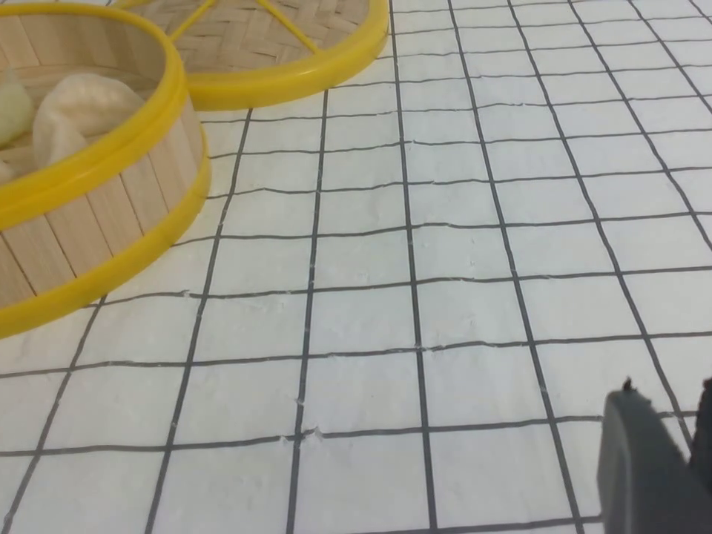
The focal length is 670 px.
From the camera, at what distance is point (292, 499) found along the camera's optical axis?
238 mm

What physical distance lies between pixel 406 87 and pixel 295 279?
0.197m

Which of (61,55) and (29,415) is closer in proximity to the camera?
(29,415)

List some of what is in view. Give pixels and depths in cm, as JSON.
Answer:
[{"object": "steamer", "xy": [67, 223], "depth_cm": 30.2}]

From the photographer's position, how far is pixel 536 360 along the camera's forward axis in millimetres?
273

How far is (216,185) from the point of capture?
1.277 ft

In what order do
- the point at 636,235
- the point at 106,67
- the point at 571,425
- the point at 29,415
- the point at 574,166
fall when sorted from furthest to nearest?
the point at 106,67 → the point at 574,166 → the point at 636,235 → the point at 29,415 → the point at 571,425

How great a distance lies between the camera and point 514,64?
469mm

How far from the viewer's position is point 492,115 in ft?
1.386

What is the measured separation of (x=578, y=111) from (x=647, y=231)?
0.121 m

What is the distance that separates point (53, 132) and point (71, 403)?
0.146 meters

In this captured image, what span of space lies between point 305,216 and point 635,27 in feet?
1.031

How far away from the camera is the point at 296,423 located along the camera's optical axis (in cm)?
26.2

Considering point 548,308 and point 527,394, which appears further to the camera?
point 548,308

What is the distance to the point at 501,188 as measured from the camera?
1.194ft

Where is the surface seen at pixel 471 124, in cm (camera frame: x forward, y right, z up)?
(41.5, 7.2, 8.8)

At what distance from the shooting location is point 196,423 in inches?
10.51

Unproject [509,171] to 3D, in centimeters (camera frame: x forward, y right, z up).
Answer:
(37.4, 8.7, 5.4)
